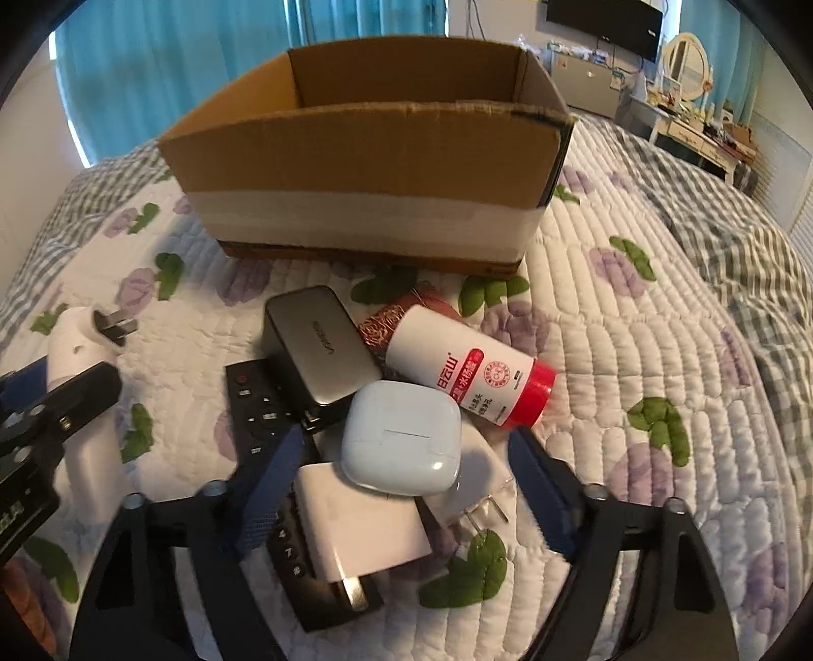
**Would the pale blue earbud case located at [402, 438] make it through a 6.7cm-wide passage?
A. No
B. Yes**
B. Yes

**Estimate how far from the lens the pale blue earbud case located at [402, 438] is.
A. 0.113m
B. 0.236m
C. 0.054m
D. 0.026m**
A. 0.113m

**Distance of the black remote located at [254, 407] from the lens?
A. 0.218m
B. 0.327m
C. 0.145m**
C. 0.145m

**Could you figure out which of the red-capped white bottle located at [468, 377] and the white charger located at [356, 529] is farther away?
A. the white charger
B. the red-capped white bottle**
B. the red-capped white bottle

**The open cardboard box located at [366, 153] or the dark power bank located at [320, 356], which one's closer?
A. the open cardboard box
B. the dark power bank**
A. the open cardboard box

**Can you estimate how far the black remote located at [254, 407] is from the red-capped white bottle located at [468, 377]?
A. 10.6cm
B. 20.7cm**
A. 10.6cm

